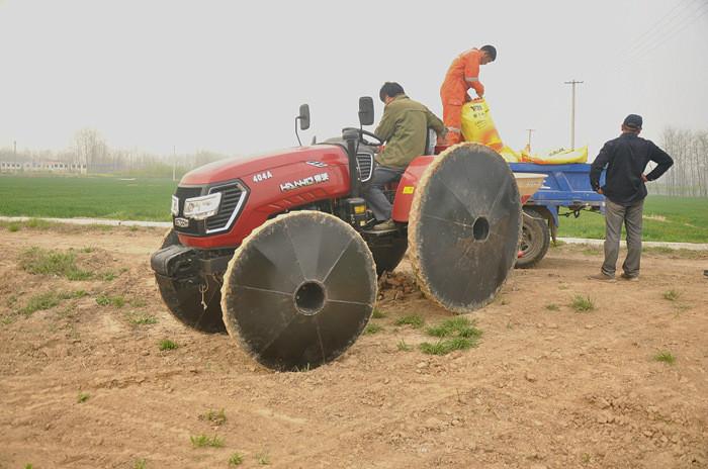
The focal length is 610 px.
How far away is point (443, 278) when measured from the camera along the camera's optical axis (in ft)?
18.2

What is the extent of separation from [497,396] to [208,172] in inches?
107

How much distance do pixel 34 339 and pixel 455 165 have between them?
14.4ft

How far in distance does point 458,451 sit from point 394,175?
3.17 meters

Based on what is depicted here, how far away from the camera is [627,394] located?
4125 mm

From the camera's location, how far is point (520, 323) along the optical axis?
18.5ft

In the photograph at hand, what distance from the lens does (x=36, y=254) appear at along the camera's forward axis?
9430 millimetres

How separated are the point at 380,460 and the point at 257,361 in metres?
1.36

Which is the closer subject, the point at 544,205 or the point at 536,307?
the point at 536,307

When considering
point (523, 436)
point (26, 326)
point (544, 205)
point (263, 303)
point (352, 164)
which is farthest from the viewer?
point (544, 205)

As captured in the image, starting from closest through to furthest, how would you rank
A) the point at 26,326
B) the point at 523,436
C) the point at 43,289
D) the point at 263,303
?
the point at 523,436
the point at 263,303
the point at 26,326
the point at 43,289

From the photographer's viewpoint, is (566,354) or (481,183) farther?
(481,183)

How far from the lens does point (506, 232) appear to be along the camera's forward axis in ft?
20.1

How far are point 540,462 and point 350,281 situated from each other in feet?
6.19

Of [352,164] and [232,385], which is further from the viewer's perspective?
[352,164]

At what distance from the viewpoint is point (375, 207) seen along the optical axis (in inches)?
232

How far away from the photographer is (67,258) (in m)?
9.23

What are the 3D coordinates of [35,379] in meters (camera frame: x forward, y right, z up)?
(4.83, -2.50, -1.14)

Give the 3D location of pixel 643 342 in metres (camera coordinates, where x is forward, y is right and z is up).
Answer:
(5.01, 2.36, -0.88)

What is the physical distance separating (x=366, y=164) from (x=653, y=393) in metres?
3.00

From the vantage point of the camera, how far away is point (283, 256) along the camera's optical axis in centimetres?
440

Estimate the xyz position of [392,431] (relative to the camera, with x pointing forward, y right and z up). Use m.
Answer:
(3.78, 0.24, -1.21)

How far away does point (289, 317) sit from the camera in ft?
14.6
